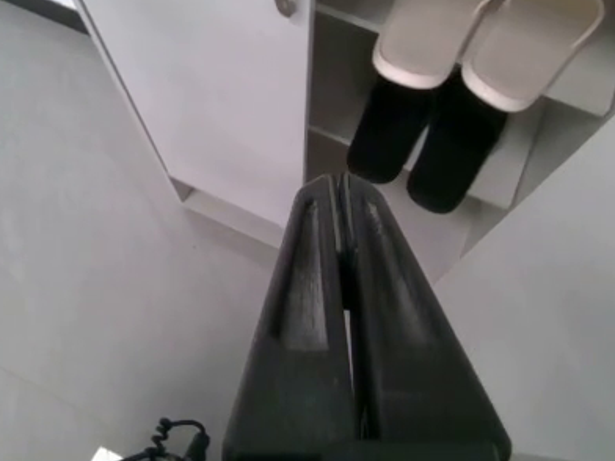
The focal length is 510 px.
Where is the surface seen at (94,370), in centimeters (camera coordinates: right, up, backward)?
(-39.1, -25.8, -93.9)

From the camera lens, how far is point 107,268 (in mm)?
992

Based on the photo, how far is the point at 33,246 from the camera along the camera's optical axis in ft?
3.327

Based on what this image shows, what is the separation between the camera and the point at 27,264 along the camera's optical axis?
1.002 m

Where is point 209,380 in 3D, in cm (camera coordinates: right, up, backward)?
(-17.6, -26.8, -92.2)

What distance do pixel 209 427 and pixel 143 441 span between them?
4.77 inches

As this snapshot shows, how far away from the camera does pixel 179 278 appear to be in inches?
38.64

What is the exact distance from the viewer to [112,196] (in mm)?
1045

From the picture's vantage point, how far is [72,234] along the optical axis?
1.020m

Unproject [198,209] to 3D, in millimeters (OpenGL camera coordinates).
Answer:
(-218, 43, -1022)

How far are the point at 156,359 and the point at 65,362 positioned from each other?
6.79 inches

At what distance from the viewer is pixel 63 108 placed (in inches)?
43.77

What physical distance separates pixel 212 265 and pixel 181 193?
15.6 centimetres

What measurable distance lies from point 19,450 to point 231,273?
0.487 m

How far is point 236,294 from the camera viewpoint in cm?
96.6

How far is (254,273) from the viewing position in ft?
3.182

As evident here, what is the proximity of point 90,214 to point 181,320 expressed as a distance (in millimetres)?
298

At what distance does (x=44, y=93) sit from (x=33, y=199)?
0.254m
